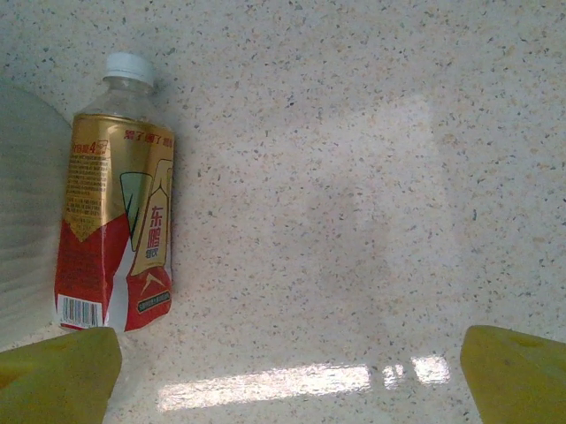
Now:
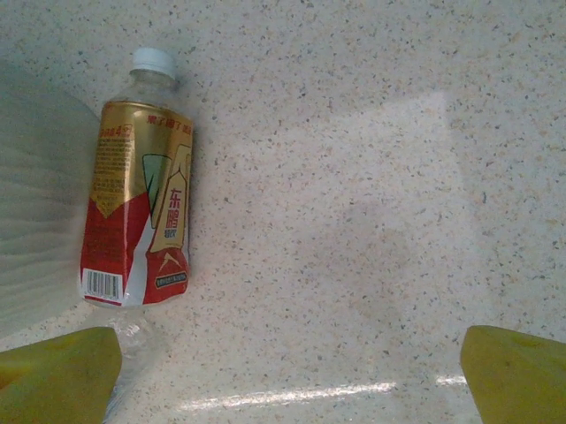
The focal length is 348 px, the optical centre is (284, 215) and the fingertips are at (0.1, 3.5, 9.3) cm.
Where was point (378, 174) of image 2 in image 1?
[368, 189]
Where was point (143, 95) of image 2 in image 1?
[119, 107]
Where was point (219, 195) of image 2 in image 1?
[203, 209]
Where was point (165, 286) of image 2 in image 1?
[148, 309]
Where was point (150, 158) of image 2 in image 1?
[129, 177]
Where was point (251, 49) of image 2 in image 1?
[235, 53]
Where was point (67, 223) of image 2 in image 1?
[38, 245]
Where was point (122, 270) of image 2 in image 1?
[101, 298]
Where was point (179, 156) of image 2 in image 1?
[159, 172]
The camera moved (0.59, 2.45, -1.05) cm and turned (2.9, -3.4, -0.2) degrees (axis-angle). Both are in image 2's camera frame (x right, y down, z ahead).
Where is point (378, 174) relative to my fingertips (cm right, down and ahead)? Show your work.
Same point in image 1: (368, 189)
Lens distortion: small
With the camera's turn undone = (368, 189) rotated by (-2.9, 3.4, 0.2) degrees = (390, 207)
Parallax in y = 207 - 174 = 33 px
Pixels from centre = 207 - 215 = -8 px
Depth = (focal length * move down - pixels from centre * move ahead) / parallax = (348 * 2.45 - (-8) * (-1.05)) / 33 = (852.6 - 8.4) / 33 = 844.2 / 33 = 25.6 cm
Right of the camera = (x - centre x) * depth / focal length = (378 - 284) * 25.6 / 348 = 6.9 cm
Down from the camera = (y - centre y) * depth / focal length = (174 - 215) * 25.6 / 348 = -3.0 cm
Offset = (right, down, depth) - fingertips = (6.9, -3.0, 25.6) - (0.1, 3.5, 9.3) = (6.8, -6.5, 16.3) cm
Between the fingers? no
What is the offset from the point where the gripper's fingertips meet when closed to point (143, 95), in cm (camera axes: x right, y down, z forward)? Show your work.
Same point in image 1: (119, 107)
Lens distortion: small
With the camera's turn undone = (119, 107) rotated by (-2.9, 3.4, 0.2) degrees = (146, 128)
Parallax in y = 128 - 95 = 33 px
Pixels from centre = 128 - 215 = -87 px
Depth = (focal length * move down - pixels from centre * move ahead) / parallax = (348 * 2.45 - (-87) * (-1.05)) / 33 = (852.6 - 91.35) / 33 = 761.25 / 33 = 23.1 cm
Right of the camera = (x - centre x) * depth / focal length = (143 - 284) * 23.1 / 348 = -9.4 cm
Down from the camera = (y - centre y) * depth / focal length = (95 - 215) * 23.1 / 348 = -8.0 cm
Offset = (right, down, depth) - fingertips = (-9.4, -8.0, 23.1) - (0.1, 3.5, 9.3) = (-9.5, -11.5, 13.8) cm
Between the fingers? no
